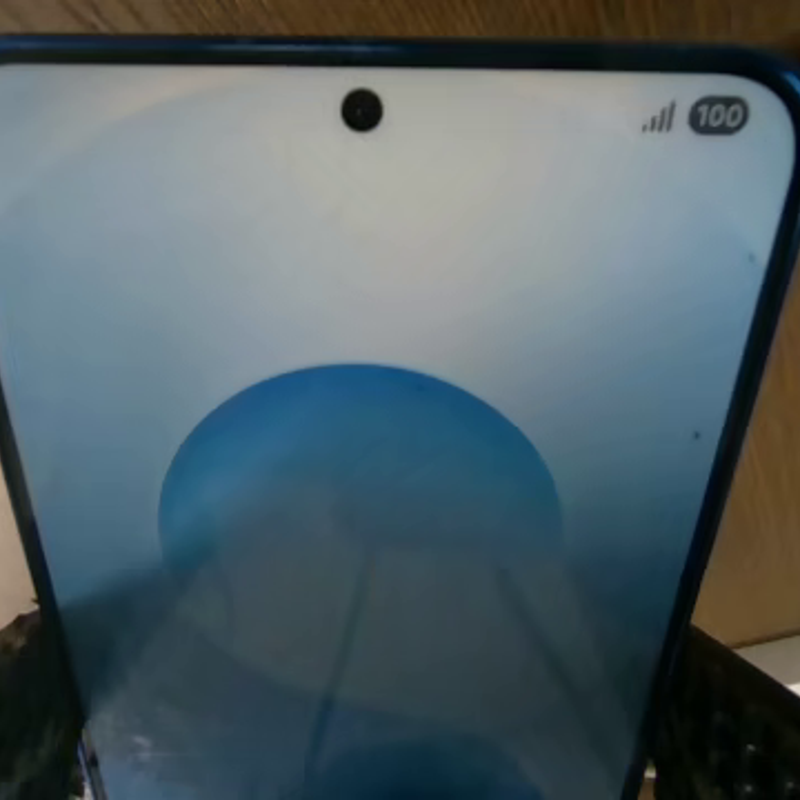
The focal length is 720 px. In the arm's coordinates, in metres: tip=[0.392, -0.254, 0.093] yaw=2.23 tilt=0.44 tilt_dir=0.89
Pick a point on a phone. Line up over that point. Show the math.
Phone: at (372, 276)
Going straight down, the gripper lands at: (369, 656)
Gap right in the image ≈ 0.001 m
Gap up in the image ≈ 0.052 m
Image right, in the arm's axes = (cos(yaw), sin(yaw)) = (cos(2.23), sin(2.23)) = (-0.612, 0.790)
Image up, in the arm's axes = (-sin(yaw), cos(yaw)) = (-0.790, -0.612)
Move = gap right × image right + gap up × image up = 0.001 × (-0.612, 0.790) + 0.052 × (-0.790, -0.612) = (-0.042, -0.031) m
Goal = tip + move = (0.392, -0.254) + (-0.042, -0.031) = (0.350, -0.285) m
Distance to move = √((-0.042)² + (-0.031)²) = 0.052 m
Lined up before the move (within 0.02 m)? 0.052 ≥ 0.02, so no
